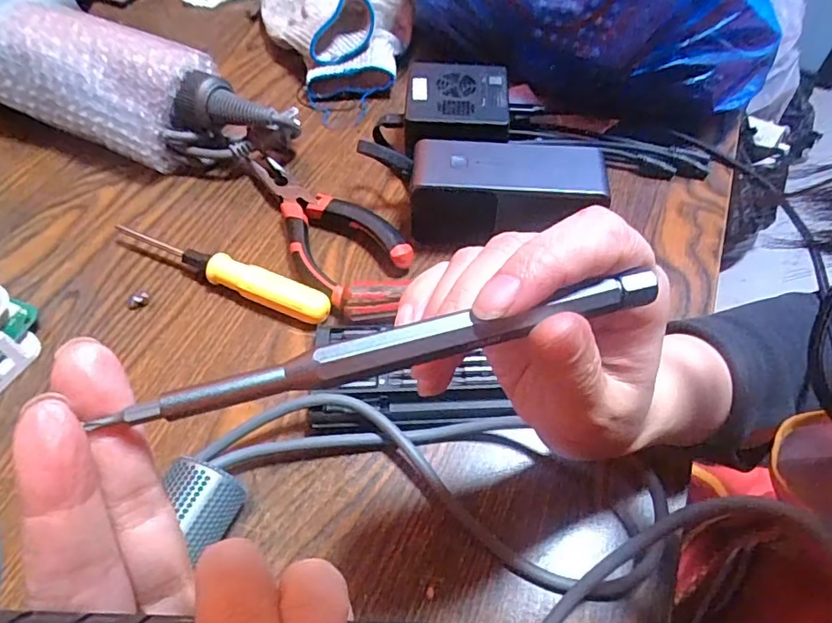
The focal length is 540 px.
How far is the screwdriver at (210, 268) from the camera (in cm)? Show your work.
Edge pixels: (115, 226), (330, 314)
Real span across the line of sight ≈ 15.1 cm
Span in pixels = sqrt((330 - 115)^2 + (314 - 226)^2) = 232 px
Depth = focal length * real span / span in pixels = 540 * 15.1 / 232 = 35.1 cm
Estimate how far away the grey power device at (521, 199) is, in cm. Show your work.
Edge pixels: (408, 193), (610, 193)
Real span across the line of sight ≈ 13.6 cm
Span in pixels = 610 - 408 = 202 px
Depth = focal length * real span / span in pixels = 540 * 13.6 / 202 = 36.4 cm
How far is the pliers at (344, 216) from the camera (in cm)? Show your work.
Edge pixels: (249, 154), (395, 310)
Real span across the line of sight ≈ 15.3 cm
Span in pixels = sqrt((395 - 249)^2 + (310 - 154)^2) = 214 px
Depth = focal length * real span / span in pixels = 540 * 15.3 / 214 = 38.6 cm
